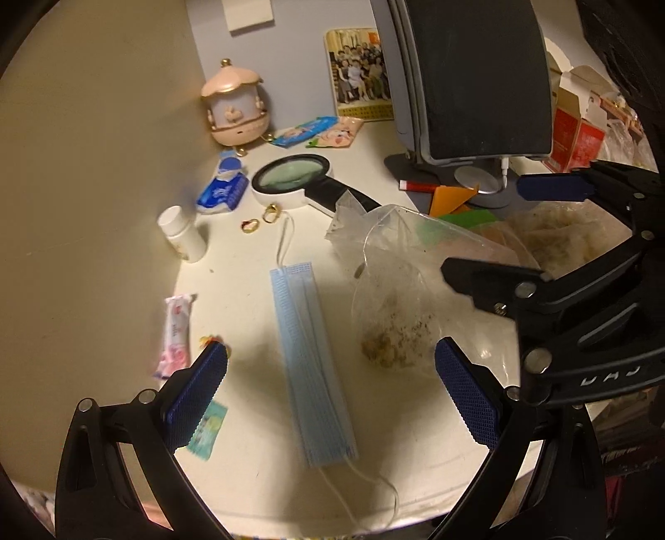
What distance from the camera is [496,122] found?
0.19 meters

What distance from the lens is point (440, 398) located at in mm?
152

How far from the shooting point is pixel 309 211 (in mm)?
286

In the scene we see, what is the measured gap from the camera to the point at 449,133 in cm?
19.1

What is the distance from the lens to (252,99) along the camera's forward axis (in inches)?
13.91

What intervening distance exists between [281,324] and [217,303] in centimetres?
7.2

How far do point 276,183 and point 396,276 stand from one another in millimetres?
214

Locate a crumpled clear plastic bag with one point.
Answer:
(386, 290)

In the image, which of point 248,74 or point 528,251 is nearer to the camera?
point 528,251

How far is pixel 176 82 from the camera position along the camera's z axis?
0.25 m

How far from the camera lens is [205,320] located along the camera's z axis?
0.21 metres

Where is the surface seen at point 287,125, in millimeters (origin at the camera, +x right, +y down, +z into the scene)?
(-90, -300, 468)

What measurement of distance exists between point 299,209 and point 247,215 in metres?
0.07

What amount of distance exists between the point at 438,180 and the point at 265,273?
239 mm

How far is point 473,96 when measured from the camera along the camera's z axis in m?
0.17

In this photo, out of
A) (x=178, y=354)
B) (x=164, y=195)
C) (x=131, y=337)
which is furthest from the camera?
(x=164, y=195)

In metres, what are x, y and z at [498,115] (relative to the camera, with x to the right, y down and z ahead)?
(0.174, -0.159, 0.185)

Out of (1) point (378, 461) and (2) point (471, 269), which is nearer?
(2) point (471, 269)
